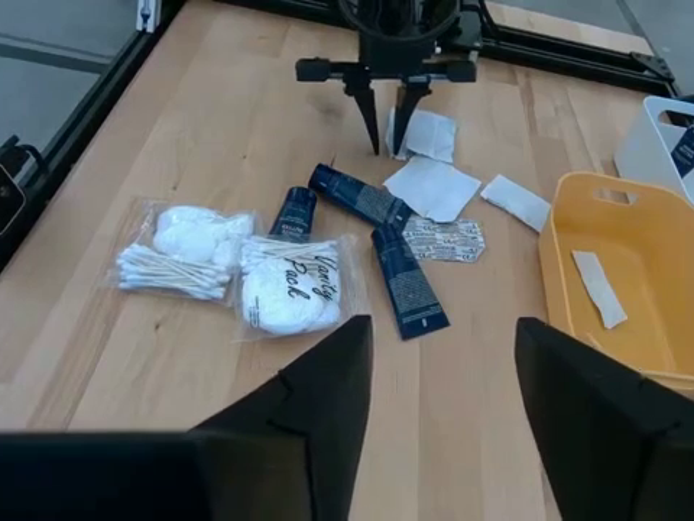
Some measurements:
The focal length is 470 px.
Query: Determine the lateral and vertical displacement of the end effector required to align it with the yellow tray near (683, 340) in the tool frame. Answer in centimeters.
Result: Right: 24.1 centimeters, then down: 16.5 centimeters
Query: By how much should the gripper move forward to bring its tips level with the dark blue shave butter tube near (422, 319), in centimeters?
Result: 26.0 centimeters
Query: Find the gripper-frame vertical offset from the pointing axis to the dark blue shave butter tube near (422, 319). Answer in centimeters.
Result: Down: 13.4 centimeters
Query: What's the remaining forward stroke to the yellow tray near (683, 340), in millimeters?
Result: 275 millimeters
